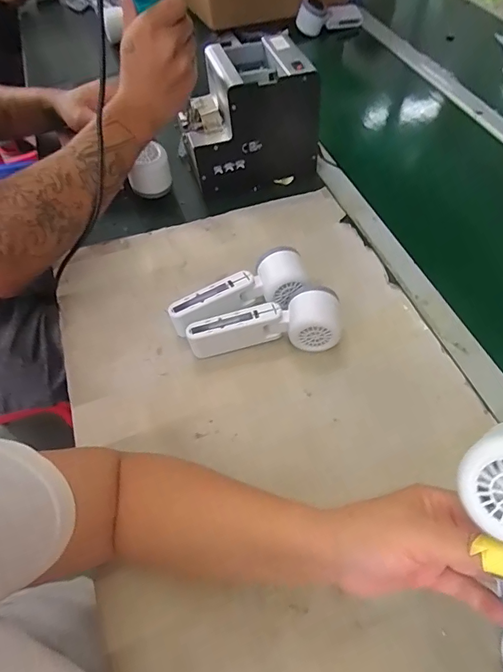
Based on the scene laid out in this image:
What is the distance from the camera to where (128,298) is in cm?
54.9

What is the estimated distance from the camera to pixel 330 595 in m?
0.323

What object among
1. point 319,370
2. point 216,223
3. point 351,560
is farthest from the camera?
point 216,223

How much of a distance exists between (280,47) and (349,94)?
823mm

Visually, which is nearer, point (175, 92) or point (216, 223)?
point (175, 92)

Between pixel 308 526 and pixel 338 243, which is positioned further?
pixel 338 243

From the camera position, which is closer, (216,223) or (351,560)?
(351,560)

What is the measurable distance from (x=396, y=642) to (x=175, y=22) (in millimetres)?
657

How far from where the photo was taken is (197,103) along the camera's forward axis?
628 mm

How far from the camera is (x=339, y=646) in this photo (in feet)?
0.994

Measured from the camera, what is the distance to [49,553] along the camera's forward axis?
257 millimetres

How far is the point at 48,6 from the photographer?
3.639 feet

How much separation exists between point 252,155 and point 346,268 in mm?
225

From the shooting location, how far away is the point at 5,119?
28.48 inches

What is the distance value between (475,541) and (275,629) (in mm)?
188

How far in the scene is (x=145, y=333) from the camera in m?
0.509

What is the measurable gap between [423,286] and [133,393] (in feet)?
1.211

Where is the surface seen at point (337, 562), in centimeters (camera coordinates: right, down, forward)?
(5.2, 13.6, 24.0)

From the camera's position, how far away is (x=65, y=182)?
488 millimetres

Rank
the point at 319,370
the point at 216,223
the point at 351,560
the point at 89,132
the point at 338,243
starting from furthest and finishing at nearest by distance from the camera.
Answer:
the point at 216,223
the point at 338,243
the point at 89,132
the point at 319,370
the point at 351,560

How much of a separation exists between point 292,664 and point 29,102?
788 millimetres

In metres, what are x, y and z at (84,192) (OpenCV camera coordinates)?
(-0.182, -0.155, 0.505)

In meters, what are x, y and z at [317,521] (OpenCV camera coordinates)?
(0.042, 0.117, 0.254)
